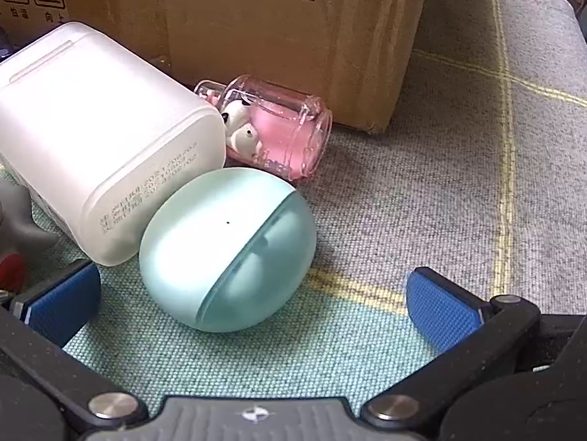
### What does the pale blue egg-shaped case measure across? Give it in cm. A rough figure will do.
about 5 cm

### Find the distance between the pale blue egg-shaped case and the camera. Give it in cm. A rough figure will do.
about 13 cm

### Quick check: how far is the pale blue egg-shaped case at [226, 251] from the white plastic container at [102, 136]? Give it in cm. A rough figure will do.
about 5 cm

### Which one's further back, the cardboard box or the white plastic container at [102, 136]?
the cardboard box

